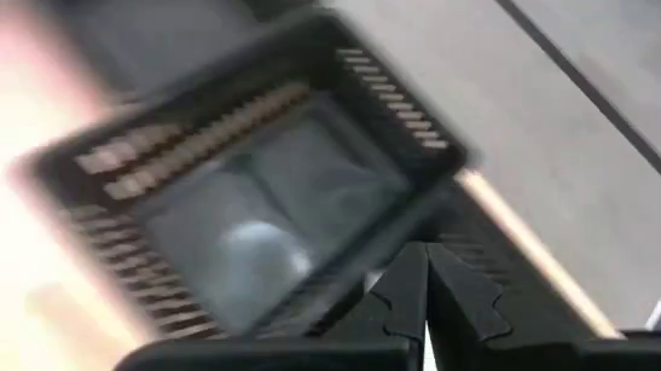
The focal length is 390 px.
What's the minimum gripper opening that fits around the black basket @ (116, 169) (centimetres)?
Looks like 11.3 cm.
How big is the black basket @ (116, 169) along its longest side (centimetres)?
About 16.0 cm, I think.
